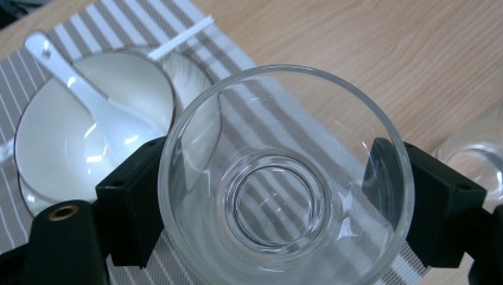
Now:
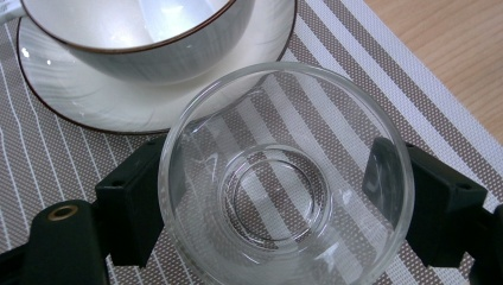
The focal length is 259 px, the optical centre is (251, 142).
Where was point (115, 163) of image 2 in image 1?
hidden
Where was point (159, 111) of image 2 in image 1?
hidden
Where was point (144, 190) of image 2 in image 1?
on the gripper
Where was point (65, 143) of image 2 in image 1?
hidden
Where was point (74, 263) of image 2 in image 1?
on the gripper
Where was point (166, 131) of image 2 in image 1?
hidden
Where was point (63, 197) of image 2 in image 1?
out of view
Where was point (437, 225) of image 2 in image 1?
on the gripper
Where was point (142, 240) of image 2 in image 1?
on the gripper
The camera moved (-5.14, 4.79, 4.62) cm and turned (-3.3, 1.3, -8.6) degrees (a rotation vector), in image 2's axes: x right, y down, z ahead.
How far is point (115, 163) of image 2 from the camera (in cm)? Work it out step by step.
Match in image 1: hidden, so can't triangulate
Depth by eye ~ 16.8 cm
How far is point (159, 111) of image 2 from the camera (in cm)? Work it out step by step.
Match in image 1: hidden, so can't triangulate
Depth by eye ~ 16.9 cm
